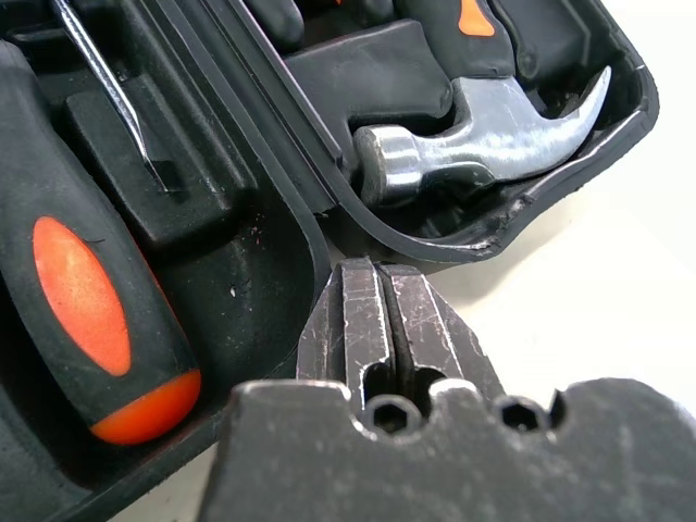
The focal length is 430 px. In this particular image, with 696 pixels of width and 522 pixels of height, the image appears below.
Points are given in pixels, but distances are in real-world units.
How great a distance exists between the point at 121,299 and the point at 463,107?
4.78 inches

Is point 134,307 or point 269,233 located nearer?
point 134,307

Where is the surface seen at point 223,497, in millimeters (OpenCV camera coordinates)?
(-11, 23, 40)

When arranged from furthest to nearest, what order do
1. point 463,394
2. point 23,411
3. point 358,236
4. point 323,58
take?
point 323,58, point 358,236, point 23,411, point 463,394

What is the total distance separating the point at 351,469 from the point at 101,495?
0.066m

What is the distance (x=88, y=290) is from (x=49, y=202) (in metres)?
0.025

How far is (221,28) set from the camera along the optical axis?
0.428 ft

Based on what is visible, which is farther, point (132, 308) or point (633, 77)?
point (633, 77)

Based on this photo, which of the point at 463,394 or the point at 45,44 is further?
the point at 45,44

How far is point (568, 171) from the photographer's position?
0.476ft

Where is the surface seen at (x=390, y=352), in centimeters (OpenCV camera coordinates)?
(0.7, 1.5, 6.6)

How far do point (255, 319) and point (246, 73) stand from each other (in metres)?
0.071

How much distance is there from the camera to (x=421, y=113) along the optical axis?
0.478 ft

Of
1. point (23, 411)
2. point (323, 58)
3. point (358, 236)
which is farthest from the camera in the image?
point (323, 58)

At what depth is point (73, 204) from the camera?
105mm

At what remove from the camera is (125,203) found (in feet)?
0.381

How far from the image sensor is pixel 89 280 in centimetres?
9.8

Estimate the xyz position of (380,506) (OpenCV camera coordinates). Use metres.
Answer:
(0.003, 0.023, 0.039)

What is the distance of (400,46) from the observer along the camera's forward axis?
151 mm

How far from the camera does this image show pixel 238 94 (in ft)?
0.419

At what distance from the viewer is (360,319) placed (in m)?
0.072

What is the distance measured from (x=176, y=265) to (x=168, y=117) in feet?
0.147

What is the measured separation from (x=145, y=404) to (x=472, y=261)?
0.089 m
